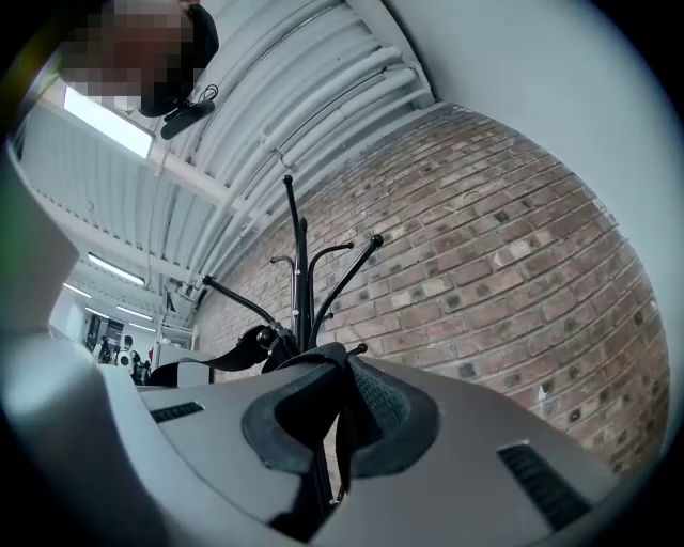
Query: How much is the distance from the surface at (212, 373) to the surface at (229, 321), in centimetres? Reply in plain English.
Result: I'd say 63.3 centimeters.
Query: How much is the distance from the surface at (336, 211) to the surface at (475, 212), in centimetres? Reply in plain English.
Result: I'd say 63.8 centimeters.
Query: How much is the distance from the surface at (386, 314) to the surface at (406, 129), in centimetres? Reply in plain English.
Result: I'd say 108.7 centimeters.
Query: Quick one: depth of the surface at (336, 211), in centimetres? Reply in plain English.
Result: It's roughly 83.1 centimeters from the lens.
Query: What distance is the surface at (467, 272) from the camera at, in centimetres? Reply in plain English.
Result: The camera is 37.9 centimeters from the surface at (467, 272).
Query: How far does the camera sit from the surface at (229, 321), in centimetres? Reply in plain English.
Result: Roughly 123.8 centimeters.
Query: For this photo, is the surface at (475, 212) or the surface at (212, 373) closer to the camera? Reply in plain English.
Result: The closer one is the surface at (475, 212).
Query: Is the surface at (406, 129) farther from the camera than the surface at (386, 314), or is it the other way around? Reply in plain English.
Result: The surface at (406, 129) is further away.
